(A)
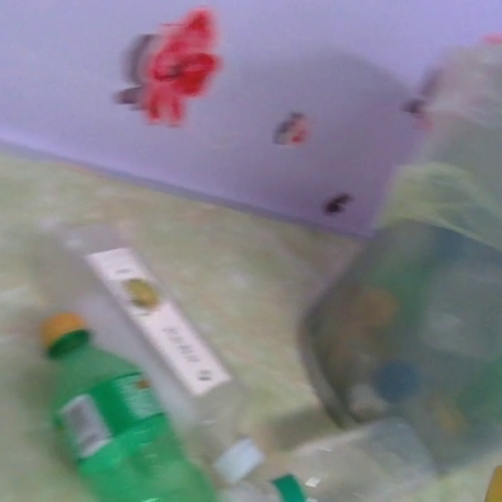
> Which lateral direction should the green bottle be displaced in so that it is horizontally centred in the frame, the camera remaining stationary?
Right.
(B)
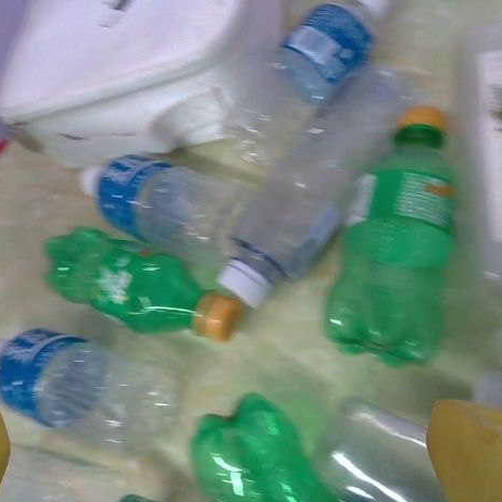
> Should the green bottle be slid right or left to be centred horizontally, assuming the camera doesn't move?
Right.
